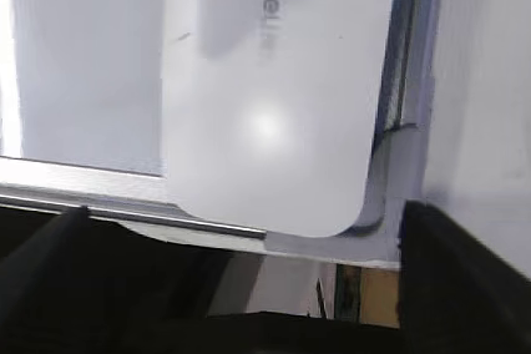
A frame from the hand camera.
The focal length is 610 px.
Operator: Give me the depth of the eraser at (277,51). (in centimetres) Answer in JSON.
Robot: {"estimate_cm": 16.5}
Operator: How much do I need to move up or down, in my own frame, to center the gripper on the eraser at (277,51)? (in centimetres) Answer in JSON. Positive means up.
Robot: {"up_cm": 2.1}
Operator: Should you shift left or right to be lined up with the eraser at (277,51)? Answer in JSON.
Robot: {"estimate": "right"}
